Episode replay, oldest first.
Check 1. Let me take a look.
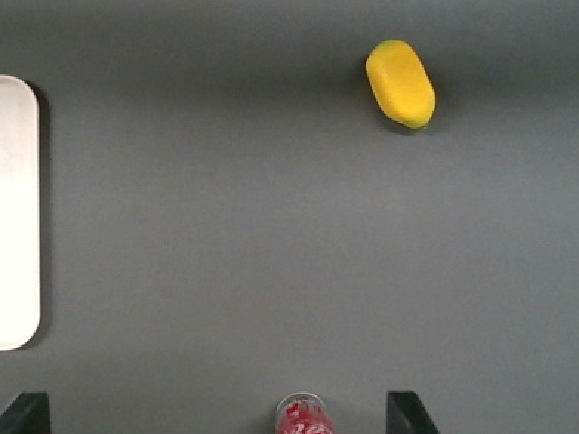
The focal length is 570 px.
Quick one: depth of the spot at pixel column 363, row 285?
56 centimeters

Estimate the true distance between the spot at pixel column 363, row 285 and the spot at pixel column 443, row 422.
16 centimeters

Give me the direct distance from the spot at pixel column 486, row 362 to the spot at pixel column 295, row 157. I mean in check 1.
27 centimeters

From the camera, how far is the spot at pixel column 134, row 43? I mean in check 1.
55 centimeters

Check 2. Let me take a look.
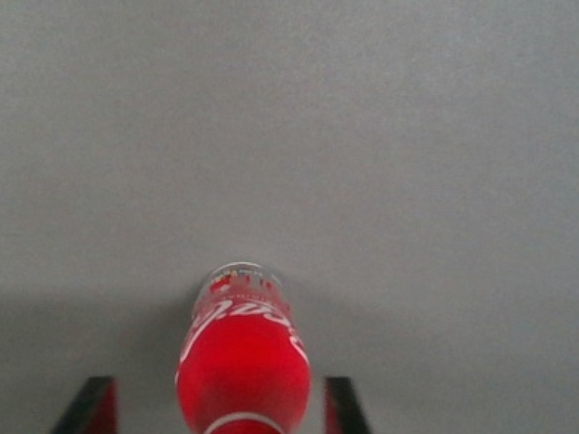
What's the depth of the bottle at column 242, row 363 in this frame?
19 centimeters

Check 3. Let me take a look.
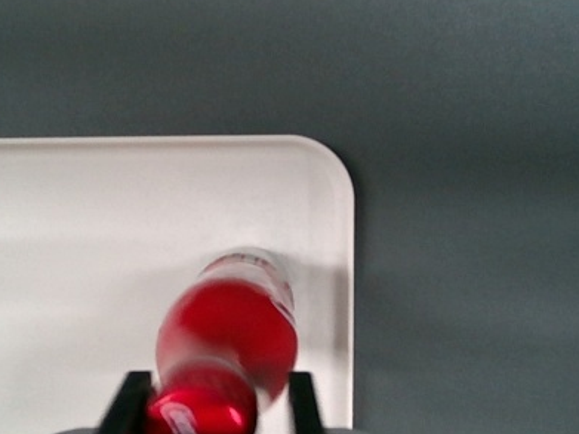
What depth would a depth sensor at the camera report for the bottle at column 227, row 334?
18 centimeters

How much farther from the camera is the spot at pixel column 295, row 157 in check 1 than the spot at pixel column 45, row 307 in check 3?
24 centimeters

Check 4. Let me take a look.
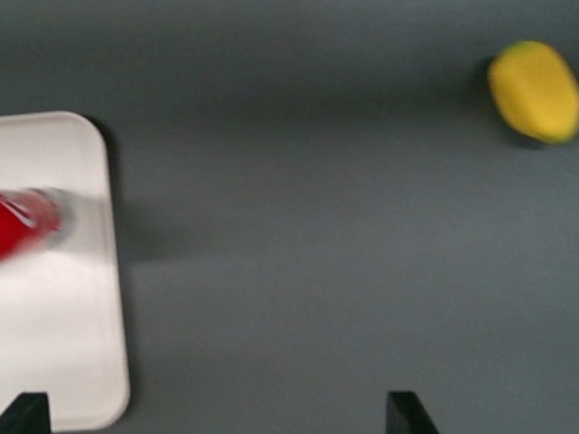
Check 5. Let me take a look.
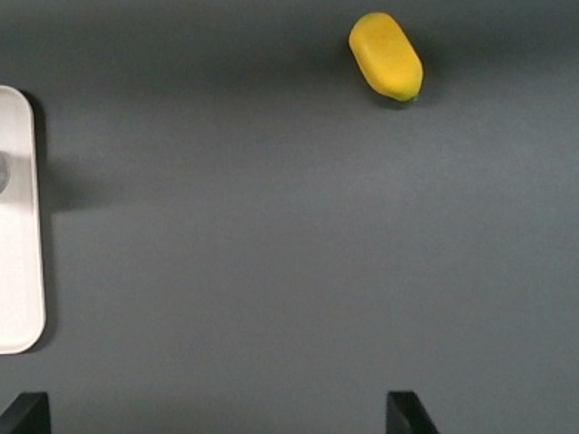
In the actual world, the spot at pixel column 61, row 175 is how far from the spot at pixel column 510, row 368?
47 centimeters

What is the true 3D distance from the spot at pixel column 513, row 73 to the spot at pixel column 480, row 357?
27 centimeters

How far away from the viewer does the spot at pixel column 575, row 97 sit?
55 centimeters

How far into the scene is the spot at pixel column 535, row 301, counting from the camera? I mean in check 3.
32 centimeters

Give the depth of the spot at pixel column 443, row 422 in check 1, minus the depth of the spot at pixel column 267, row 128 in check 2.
25 centimeters

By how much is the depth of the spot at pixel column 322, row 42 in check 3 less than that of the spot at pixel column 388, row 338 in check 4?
18 centimeters

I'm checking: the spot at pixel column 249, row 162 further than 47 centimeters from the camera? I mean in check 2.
no

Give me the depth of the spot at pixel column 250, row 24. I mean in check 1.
56 centimeters

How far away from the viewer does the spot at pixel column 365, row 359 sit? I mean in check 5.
54 centimeters

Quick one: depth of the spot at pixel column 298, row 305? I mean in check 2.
33 centimeters

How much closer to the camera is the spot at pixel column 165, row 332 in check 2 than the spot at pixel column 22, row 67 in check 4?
14 centimeters

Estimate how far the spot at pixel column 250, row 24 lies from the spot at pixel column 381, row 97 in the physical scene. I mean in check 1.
15 centimeters

